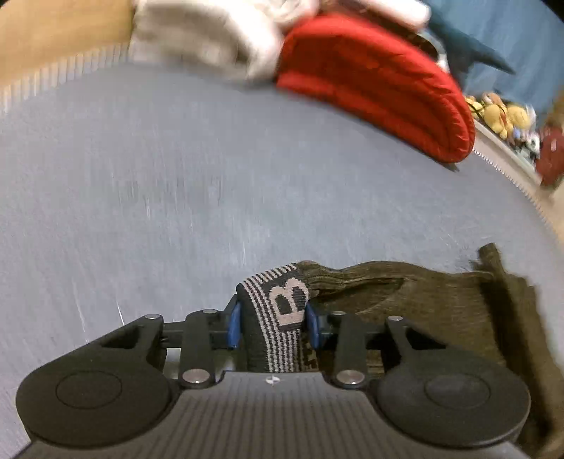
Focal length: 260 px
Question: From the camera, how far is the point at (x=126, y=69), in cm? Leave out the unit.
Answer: 55.4

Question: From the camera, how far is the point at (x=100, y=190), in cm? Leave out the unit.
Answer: 24.1

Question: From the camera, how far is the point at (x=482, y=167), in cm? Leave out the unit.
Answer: 79.8

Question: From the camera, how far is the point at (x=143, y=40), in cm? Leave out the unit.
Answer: 56.7

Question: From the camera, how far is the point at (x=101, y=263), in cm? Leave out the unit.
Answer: 18.7

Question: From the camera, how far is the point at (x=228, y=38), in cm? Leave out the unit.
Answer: 52.6

